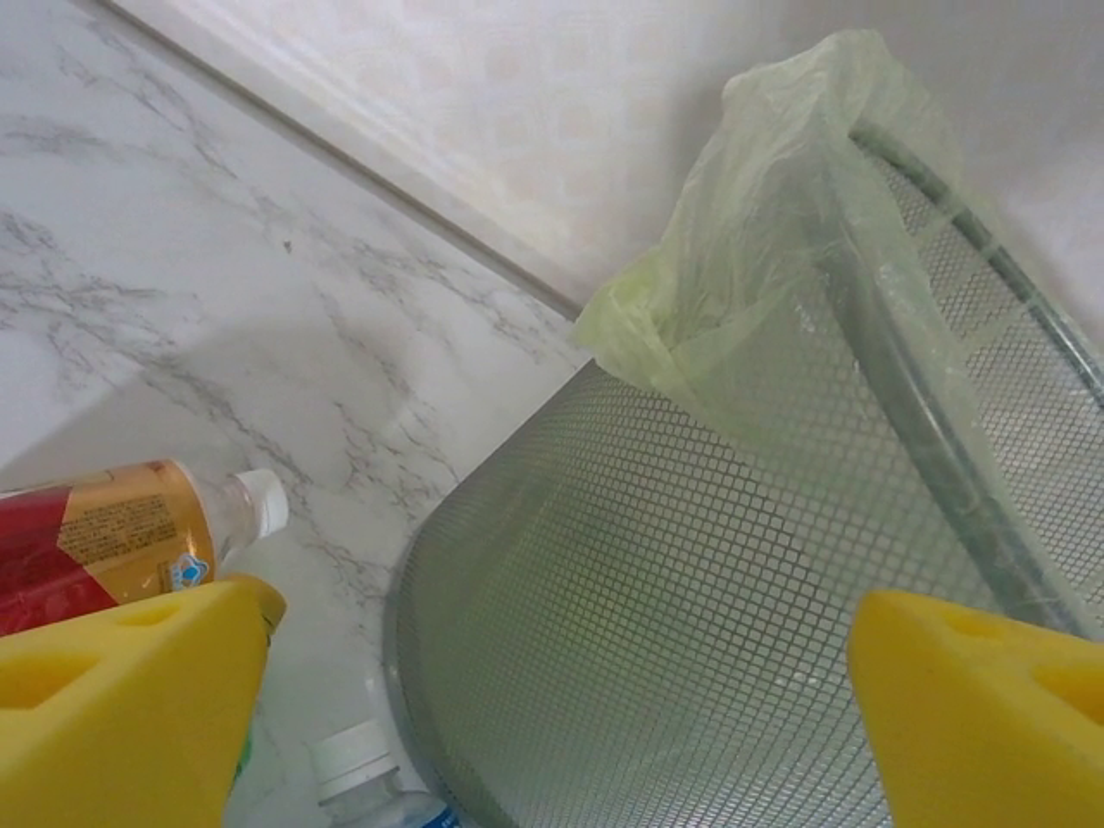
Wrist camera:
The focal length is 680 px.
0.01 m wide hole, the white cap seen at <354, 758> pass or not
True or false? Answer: false
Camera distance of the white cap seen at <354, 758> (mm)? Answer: 262
